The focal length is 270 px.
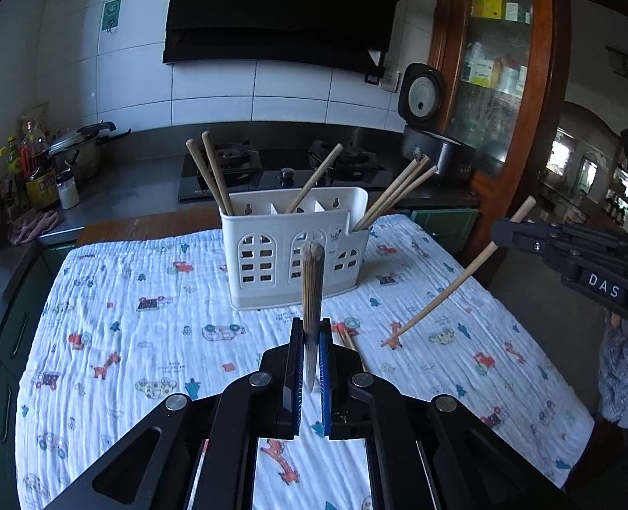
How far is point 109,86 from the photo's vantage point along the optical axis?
2.141ft

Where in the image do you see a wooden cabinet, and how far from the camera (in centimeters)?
(507, 106), 80.5 centimeters

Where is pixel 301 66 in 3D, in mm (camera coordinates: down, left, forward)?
(-770, 51, 911)

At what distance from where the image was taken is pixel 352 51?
2.909ft

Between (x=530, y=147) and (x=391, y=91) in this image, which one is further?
(x=391, y=91)

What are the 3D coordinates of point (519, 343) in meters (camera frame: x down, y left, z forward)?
(0.147, -0.344, 0.338)

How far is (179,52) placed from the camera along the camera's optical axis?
662mm

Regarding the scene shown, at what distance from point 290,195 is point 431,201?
695 millimetres

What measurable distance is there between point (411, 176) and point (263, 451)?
31.2cm

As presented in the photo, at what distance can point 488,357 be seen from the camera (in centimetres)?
31.6

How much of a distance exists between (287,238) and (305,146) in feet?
3.051

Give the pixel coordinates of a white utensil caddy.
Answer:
[296,247]

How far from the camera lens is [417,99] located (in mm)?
1000

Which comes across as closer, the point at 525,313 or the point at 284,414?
the point at 284,414

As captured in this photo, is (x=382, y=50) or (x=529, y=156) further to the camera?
(x=382, y=50)

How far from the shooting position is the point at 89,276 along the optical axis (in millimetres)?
347

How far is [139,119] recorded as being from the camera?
2.604ft

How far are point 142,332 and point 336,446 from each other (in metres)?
0.272

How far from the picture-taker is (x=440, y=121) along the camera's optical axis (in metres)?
1.117

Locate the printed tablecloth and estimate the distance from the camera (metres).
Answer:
(143, 326), 0.301 metres
